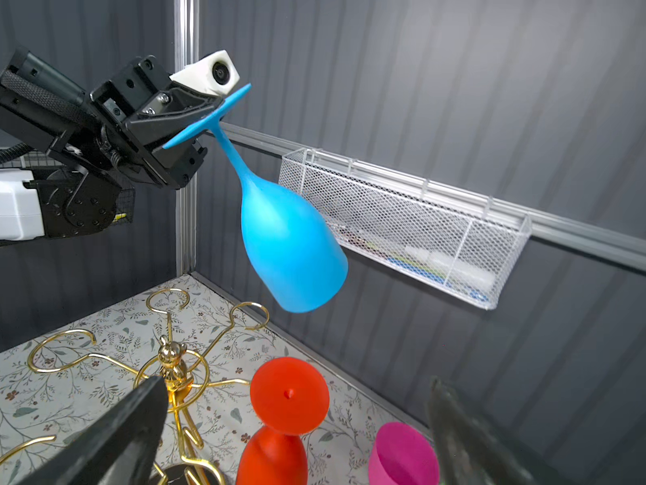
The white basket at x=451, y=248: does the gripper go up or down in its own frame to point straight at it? down
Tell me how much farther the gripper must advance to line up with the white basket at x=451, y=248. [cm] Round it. 29 centimetres
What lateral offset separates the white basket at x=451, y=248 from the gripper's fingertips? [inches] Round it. right by 9 inches
